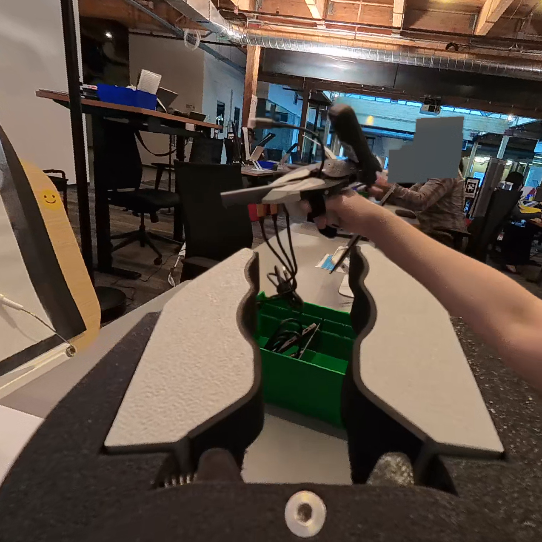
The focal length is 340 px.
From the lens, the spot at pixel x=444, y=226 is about 211.3 centimetres away.
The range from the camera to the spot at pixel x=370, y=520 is 4.7 centimetres.
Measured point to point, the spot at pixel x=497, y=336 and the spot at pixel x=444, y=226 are 196.8 centimetres apart.
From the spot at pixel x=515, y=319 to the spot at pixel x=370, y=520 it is 44.3 centimetres.
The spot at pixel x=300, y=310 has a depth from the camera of 68.5 centimetres.
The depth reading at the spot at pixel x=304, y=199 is 49.1 centimetres.
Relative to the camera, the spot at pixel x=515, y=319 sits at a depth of 38.3 centimetres.
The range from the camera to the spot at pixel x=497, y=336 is 38.9 centimetres.
